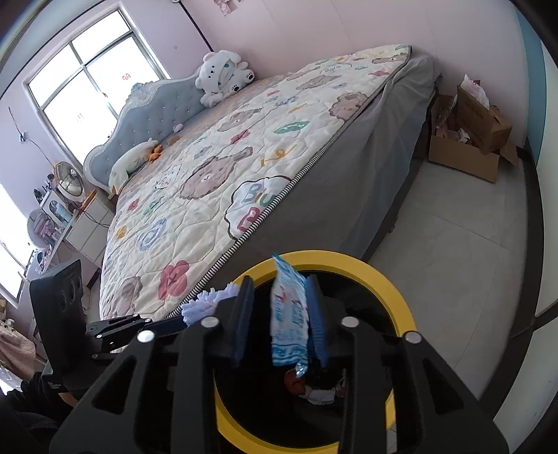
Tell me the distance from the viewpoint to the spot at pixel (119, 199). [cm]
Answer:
115.9 cm.
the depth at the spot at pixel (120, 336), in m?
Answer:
0.158 m.
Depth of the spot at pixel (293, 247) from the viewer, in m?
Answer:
0.399 m.
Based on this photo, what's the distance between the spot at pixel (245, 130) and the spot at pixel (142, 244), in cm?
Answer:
50.1 cm.
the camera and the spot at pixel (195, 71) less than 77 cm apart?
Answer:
No.
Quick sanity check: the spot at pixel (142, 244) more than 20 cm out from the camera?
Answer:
Yes.
